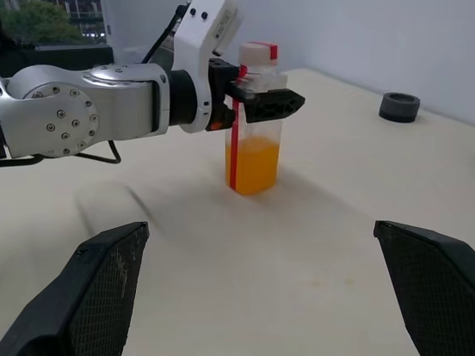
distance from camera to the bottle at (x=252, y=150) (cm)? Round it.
37 cm.
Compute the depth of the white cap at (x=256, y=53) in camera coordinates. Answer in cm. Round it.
31 cm.
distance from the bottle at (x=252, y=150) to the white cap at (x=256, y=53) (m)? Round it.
0.10 m.
